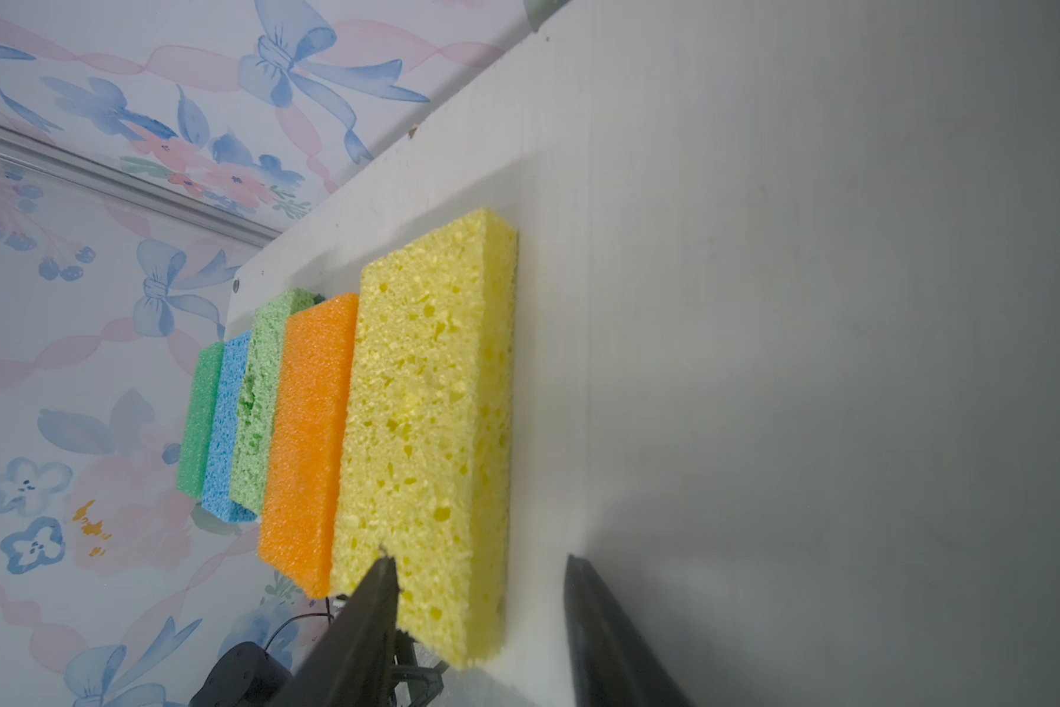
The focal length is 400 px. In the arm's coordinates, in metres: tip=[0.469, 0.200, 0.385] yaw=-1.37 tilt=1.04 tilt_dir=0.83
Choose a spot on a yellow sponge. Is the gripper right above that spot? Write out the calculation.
Yellow sponge: pixel (424, 462)
Going straight down, the gripper lands at: (531, 566)
Error right in the picture ≈ -0.025 m
Error up in the picture ≈ 0.027 m
Picture right, in the arm's axes = (cos(yaw), sin(yaw)) = (cos(-1.37), sin(-1.37)) = (0.199, -0.980)
Picture up, in the arm's axes = (-sin(yaw), cos(yaw)) = (0.980, 0.199)
Move = error right * picture right + error up * picture up = -0.025 * (0.199, -0.980) + 0.027 * (0.980, 0.199) = (0.021, 0.030) m
Goal = tip + move = (0.469, 0.200) + (0.021, 0.030) = (0.490, 0.230) m
Length of the move = sqrt(0.021^2 + 0.030^2) = 0.037 m
Lined up (within 0.02 m)? 0.037 >= 0.02, so no
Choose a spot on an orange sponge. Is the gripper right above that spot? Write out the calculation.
Orange sponge: pixel (303, 477)
Going straight down, the gripper lands at: (531, 566)
Error right in the picture ≈ -0.107 m
Error up in the picture ≈ 0.024 m
Picture right, in the arm's axes = (cos(yaw), sin(yaw)) = (cos(-1.37), sin(-1.37)) = (0.199, -0.980)
Picture up, in the arm's axes = (-sin(yaw), cos(yaw)) = (0.980, 0.199)
Move = error right * picture right + error up * picture up = -0.107 * (0.199, -0.980) + 0.024 * (0.980, 0.199) = (0.002, 0.110) m
Goal = tip + move = (0.469, 0.200) + (0.002, 0.110) = (0.471, 0.310) m
Length of the move = sqrt(0.002^2 + 0.110^2) = 0.110 m
Lined up (within 0.02 m)? 0.110 >= 0.02, so no
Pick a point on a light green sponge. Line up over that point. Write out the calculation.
Light green sponge: pixel (264, 359)
Going straight down, the gripper lands at: (531, 566)
Error right in the picture ≈ -0.176 m
Error up in the picture ≈ 0.088 m
Picture right, in the arm's axes = (cos(yaw), sin(yaw)) = (cos(-1.37), sin(-1.37)) = (0.199, -0.980)
Picture up, in the arm's axes = (-sin(yaw), cos(yaw)) = (0.980, 0.199)
Move = error right * picture right + error up * picture up = -0.176 * (0.199, -0.980) + 0.088 * (0.980, 0.199) = (0.051, 0.190) m
Goal = tip + move = (0.469, 0.200) + (0.051, 0.190) = (0.520, 0.390) m
Length of the move = sqrt(0.051^2 + 0.190^2) = 0.197 m
Lined up before the move (within 0.02 m)? 0.197 >= 0.02, so no
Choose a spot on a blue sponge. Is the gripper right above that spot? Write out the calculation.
Blue sponge: pixel (221, 506)
Going straight down, the gripper lands at: (531, 566)
Error right in the picture ≈ -0.247 m
Error up in the picture ≈ 0.008 m
Picture right, in the arm's axes = (cos(yaw), sin(yaw)) = (cos(-1.37), sin(-1.37)) = (0.199, -0.980)
Picture up, in the arm's axes = (-sin(yaw), cos(yaw)) = (0.980, 0.199)
Move = error right * picture right + error up * picture up = -0.247 * (0.199, -0.980) + 0.008 * (0.980, 0.199) = (-0.041, 0.244) m
Goal = tip + move = (0.469, 0.200) + (-0.041, 0.244) = (0.428, 0.444) m
Length of the move = sqrt((-0.041)^2 + 0.244^2) = 0.247 m
Lined up (within 0.02 m)? 0.247 >= 0.02, so no
